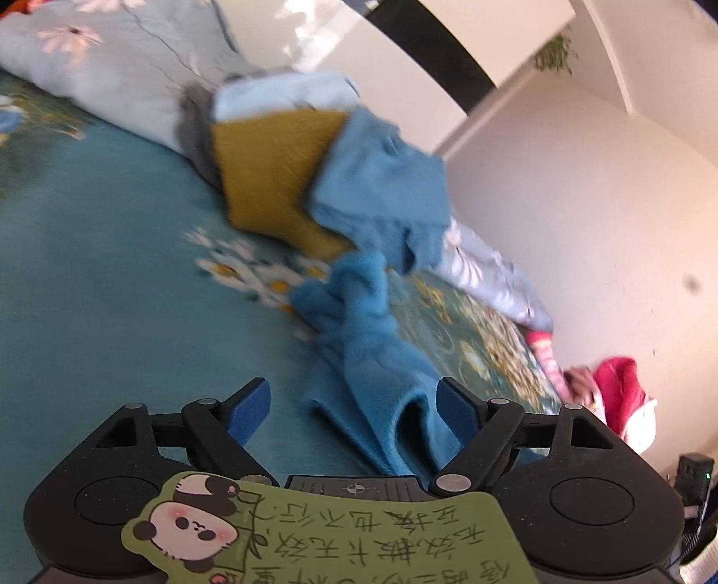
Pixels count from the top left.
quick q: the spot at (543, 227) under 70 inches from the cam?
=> no
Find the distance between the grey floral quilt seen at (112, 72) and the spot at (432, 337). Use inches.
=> approx. 25.0 inches
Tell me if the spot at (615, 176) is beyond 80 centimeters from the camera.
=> yes
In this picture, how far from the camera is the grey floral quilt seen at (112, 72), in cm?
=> approx. 28.3 centimeters
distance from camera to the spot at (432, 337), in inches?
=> approx. 20.4 inches
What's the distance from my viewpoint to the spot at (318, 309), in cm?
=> approx. 32.6 centimeters
